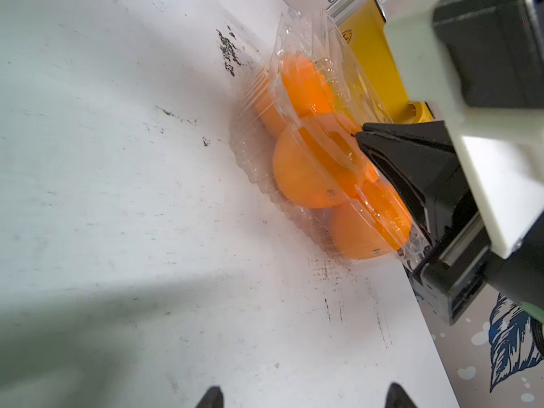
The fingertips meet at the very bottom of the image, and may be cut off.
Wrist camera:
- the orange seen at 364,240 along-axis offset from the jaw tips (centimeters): 17
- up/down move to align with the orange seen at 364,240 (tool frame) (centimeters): down 5
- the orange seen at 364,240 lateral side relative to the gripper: right
